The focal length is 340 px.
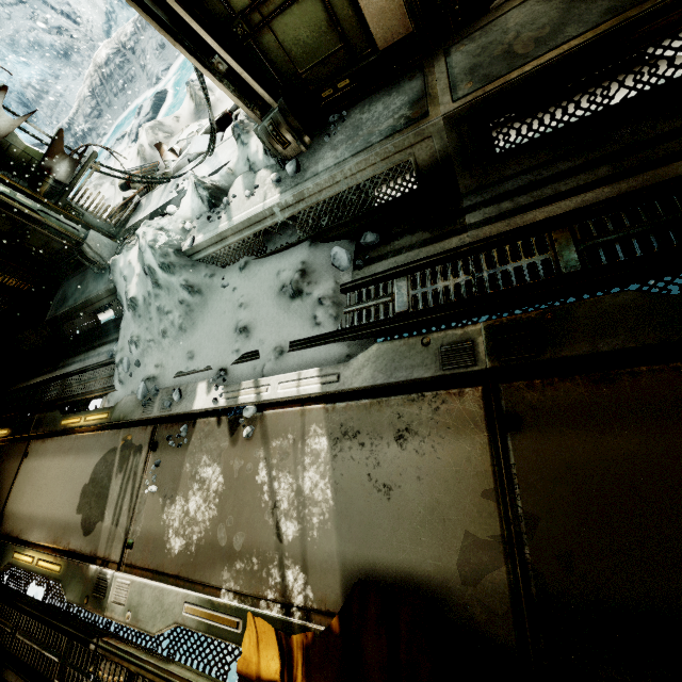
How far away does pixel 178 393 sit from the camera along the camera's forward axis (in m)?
3.76

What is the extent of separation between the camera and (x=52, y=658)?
337 cm

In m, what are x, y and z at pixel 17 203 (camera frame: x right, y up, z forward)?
(-4.32, 1.84, 4.56)

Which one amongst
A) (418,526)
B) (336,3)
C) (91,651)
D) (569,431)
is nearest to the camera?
(569,431)

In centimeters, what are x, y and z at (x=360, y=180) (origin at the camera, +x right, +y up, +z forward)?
(18, 142, 303)

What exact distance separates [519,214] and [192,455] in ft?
11.7

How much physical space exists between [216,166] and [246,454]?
375 centimetres

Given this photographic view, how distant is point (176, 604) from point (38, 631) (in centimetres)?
230

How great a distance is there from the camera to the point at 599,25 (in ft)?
7.03

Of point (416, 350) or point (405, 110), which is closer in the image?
point (416, 350)

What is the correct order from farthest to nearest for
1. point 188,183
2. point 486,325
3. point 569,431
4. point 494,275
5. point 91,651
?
point 188,183
point 91,651
point 494,275
point 486,325
point 569,431

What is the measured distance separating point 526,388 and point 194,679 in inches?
122

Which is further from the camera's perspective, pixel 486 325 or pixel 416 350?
pixel 416 350

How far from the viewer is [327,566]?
89.3 inches

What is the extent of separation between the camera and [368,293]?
116 inches

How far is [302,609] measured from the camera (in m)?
2.26

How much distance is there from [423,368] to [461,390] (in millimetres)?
293

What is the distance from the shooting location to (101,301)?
5234 mm

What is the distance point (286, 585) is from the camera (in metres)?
2.38

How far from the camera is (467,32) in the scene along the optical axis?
280 centimetres

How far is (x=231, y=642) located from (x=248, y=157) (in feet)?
14.9

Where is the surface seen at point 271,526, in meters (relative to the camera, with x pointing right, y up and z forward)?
(-0.53, -1.42, 2.61)

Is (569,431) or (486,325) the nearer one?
(569,431)
